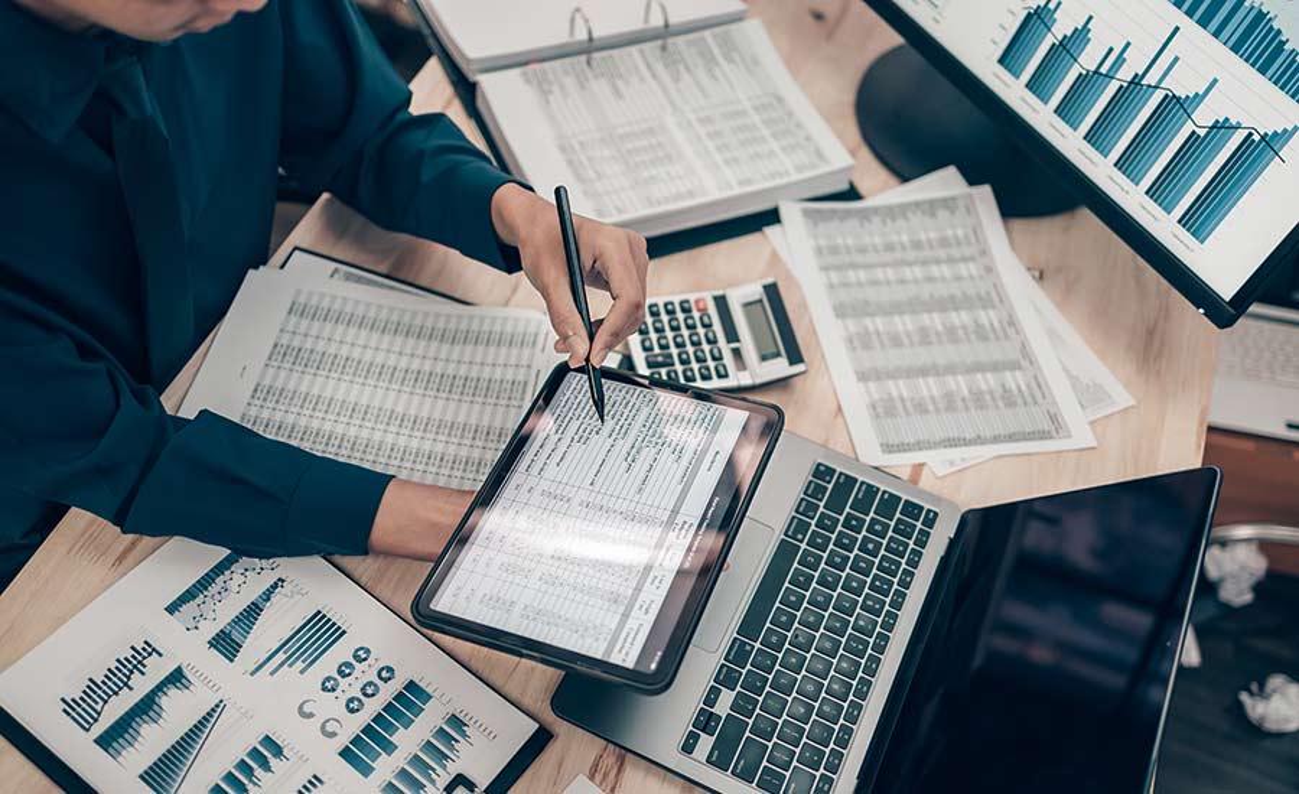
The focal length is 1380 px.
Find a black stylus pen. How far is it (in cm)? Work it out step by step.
Pixel: (580, 295)
Opposite edges: (560, 185), (601, 422)
Span in the image = √((601 − 560)² + (422 − 185)²) = 241 px
Physical span ≈ 17.0 cm
Depth = focal length × physical span / span in the image = 1380 × 17.0 / 241 = 97.3 cm
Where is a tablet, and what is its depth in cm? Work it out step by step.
Pixel: (602, 526)
Opposite edges: (472, 641), (741, 399)
Span in the image = √((741 − 472)² + (641 − 399)²) = 362 px
Physical span ≈ 23.1 cm
Depth = focal length × physical span / span in the image = 1380 × 23.1 / 362 = 88.1 cm
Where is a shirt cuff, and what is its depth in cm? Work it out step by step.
Pixel: (481, 214)
Opposite edges: (471, 162), (497, 269)
Span in the image = √((497 − 471)² + (269 − 162)²) = 110 px
Physical span ≈ 8.5 cm
Depth = focal length × physical span / span in the image = 1380 × 8.5 / 110 = 106.6 cm
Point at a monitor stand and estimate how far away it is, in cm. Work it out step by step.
Pixel: (947, 134)
Opposite edges: (863, 80), (1065, 210)
Span in the image = √((1065 − 863)² + (210 − 80)²) = 240 px
Physical span ≈ 20.7 cm
Depth = focal length × physical span / span in the image = 1380 × 20.7 / 240 = 119.0 cm
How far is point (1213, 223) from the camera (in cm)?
98.5
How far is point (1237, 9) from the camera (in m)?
0.921
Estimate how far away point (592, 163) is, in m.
1.139
